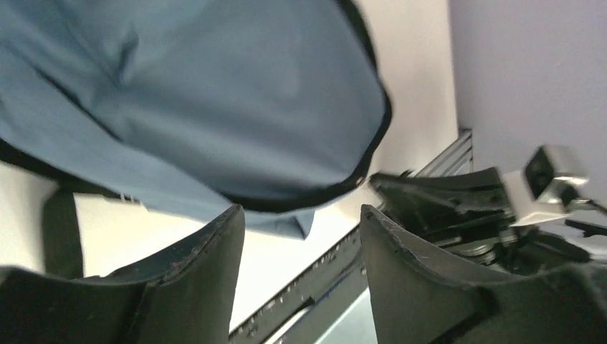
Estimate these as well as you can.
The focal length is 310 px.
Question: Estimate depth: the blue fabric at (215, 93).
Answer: The blue fabric at (215, 93) sits 245 mm from the camera.

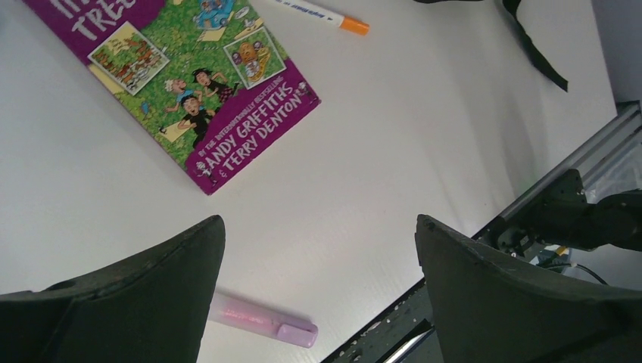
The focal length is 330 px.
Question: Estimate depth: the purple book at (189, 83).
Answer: The purple book at (189, 83) sits 257 mm from the camera.

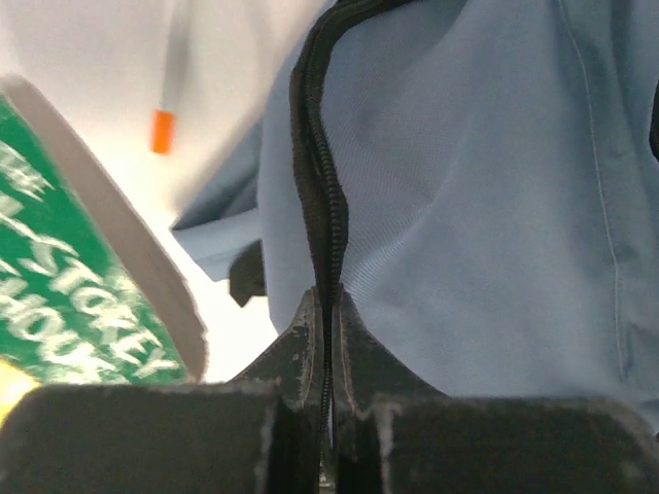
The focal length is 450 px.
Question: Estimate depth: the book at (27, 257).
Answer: The book at (27, 257) sits 159 mm from the camera.

